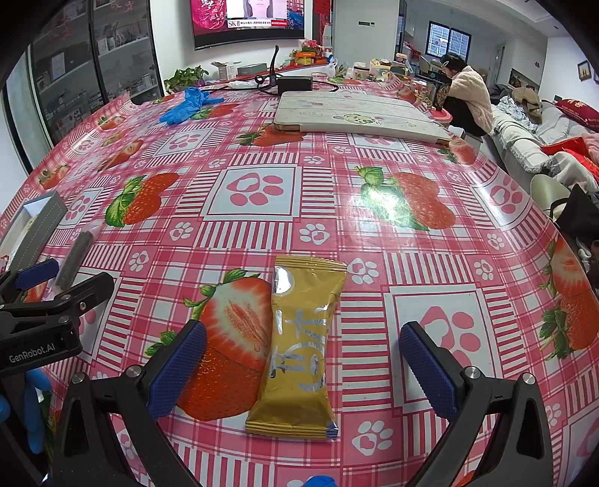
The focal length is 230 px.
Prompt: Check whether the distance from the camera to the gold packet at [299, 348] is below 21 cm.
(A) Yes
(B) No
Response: (A)

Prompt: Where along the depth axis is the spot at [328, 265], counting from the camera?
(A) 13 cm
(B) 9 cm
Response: (A)

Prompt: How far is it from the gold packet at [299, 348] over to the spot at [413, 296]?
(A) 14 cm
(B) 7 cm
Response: (B)

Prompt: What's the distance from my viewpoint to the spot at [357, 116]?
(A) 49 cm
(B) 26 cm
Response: (B)

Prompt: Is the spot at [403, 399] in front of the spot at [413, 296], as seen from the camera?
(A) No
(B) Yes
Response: (B)

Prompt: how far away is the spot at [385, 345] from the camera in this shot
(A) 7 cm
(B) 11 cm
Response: (B)

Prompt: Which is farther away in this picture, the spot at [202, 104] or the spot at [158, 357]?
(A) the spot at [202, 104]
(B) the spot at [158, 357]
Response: (A)

